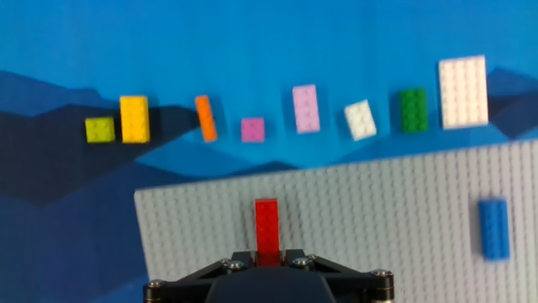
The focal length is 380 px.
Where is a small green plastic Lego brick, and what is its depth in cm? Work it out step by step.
Position in the image: (99, 134)
Endpoints: (99, 118), (100, 142)
Size in pixels = sqrt((100 - 99)**2 + (142 - 118)**2) = 24 px
True size ~ 1.7 cm
Distance from the camera = focal length * true size / size in pixels = 380 * 1.7 / 24 = 26.9 cm
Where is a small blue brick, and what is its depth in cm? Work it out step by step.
Position in the image: (492, 209)
Endpoints: (492, 200), (497, 260)
Size in pixels = sqrt((497 - 492)**2 + (260 - 200)**2) = 60 px
True size ~ 4.6 cm
Distance from the camera = focal length * true size / size in pixels = 380 * 4.6 / 60 = 29.1 cm
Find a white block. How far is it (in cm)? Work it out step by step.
Position in the image: (462, 71)
Endpoints: (461, 58), (466, 127)
Size in pixels = sqrt((466 - 461)**2 + (127 - 58)**2) = 69 px
True size ~ 5.0 cm
Distance from the camera = focal length * true size / size in pixels = 380 * 5.0 / 69 = 27.5 cm
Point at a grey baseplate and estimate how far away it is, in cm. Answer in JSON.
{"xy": [378, 214], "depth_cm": 29.0}
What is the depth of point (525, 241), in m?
0.294
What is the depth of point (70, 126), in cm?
28.2
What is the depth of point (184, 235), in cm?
29.2
